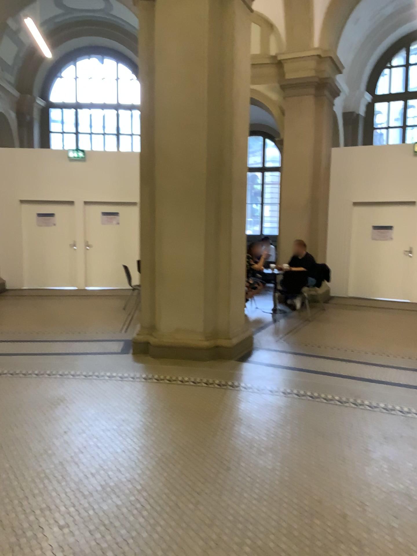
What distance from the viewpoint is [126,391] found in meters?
4.18

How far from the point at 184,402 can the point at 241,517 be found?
1578mm

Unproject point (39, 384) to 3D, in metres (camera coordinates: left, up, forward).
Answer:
(1.58, -1.00, 4.32)

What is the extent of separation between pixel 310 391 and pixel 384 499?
5.52ft

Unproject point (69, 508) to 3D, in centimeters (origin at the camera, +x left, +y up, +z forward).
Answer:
(74, -123, 247)

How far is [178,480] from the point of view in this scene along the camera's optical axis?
2.76m

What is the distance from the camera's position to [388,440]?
10.8 ft

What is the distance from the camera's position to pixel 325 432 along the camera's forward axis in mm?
3426

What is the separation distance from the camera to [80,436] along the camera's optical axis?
330cm

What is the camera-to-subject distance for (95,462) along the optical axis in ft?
9.66

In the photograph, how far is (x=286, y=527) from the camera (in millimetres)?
2344

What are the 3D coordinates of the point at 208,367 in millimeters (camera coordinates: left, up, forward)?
(9, -961, 4934)

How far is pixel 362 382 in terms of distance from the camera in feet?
14.8

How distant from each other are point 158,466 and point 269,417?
1109mm

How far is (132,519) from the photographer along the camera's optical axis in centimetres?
239
